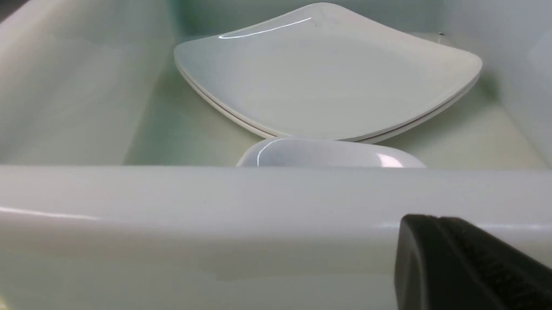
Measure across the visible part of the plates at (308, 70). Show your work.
Real size ≈ 27.2 cm
Endpoints: (176, 64), (477, 79)
Apparent size = sqrt((477 - 176)^2 + (79 - 64)^2) = 301 px
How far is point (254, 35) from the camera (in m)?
0.545
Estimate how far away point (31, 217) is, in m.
0.141
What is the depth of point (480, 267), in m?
0.090
